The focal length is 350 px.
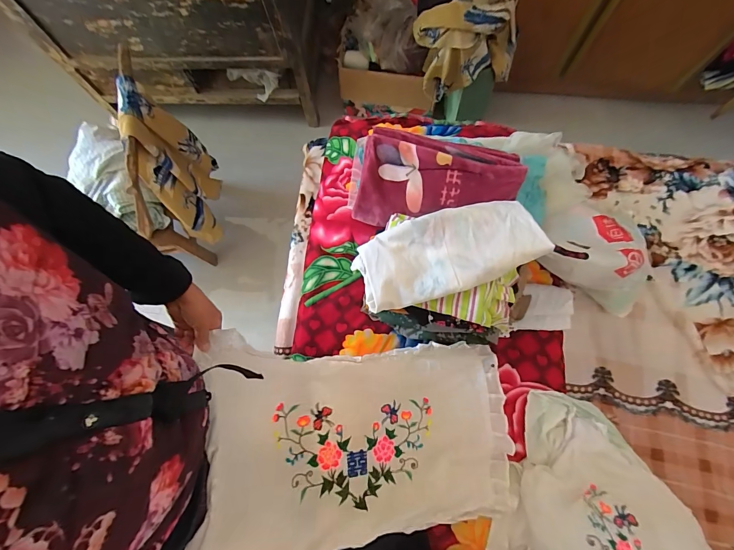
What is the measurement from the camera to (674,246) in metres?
0.896

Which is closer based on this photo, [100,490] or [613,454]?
[100,490]

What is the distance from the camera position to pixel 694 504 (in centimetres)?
76.3

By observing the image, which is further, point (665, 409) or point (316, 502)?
point (665, 409)

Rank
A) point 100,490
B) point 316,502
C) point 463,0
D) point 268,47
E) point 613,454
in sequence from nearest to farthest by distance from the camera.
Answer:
point 100,490
point 316,502
point 613,454
point 463,0
point 268,47

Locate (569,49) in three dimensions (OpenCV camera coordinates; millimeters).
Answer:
(743, -826, 1298)

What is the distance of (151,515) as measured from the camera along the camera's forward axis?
0.354 metres

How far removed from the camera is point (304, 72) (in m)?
1.309

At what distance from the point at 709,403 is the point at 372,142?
97.1 centimetres

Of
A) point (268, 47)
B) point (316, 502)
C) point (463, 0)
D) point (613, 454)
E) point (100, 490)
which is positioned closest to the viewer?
point (100, 490)

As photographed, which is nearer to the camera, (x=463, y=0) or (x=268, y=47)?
(x=463, y=0)

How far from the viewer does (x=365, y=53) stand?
141.9cm

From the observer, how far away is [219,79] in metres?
1.473

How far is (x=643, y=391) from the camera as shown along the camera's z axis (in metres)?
0.830

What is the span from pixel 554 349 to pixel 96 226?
2.936 feet

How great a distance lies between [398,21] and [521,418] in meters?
1.335

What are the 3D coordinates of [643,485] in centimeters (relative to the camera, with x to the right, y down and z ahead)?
(57.4, 43.7, 73.5)

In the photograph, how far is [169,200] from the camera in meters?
1.072

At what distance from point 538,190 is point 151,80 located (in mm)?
1542

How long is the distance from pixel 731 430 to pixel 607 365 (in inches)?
11.23

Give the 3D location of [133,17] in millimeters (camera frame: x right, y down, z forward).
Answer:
(-794, -877, 1205)

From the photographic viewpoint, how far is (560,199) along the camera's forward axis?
0.819 m

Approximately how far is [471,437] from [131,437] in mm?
662
